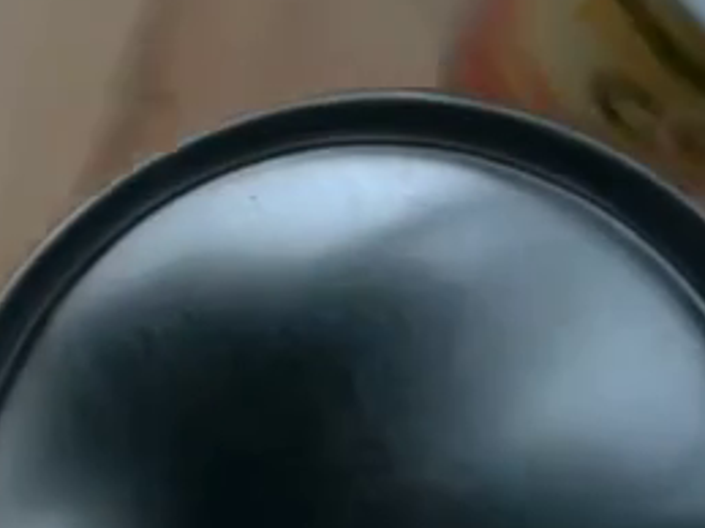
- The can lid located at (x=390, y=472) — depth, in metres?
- 0.064 metres
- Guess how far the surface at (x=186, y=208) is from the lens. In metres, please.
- 0.069 metres
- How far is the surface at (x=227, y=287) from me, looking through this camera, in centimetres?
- 6.7 centimetres
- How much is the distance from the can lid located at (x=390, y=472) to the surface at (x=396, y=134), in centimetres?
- 2.7 centimetres
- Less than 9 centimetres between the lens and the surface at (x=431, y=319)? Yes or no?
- yes
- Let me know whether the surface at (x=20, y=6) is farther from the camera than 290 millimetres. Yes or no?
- no
